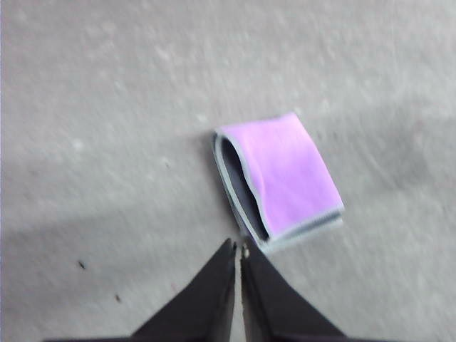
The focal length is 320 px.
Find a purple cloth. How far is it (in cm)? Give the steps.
Position in the image: (290, 183)
Edges: (257, 121), (308, 223)
Size in pixels = √((308 − 257)² + (223 − 121)²) = 114 px
Physical size ≈ 12.3 cm
Distance from the camera = focal length × physical size / size in pixels = 320 × 12.3 / 114 = 34.5 cm
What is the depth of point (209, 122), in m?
0.359
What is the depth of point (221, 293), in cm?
8.5
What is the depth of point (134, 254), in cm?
27.7
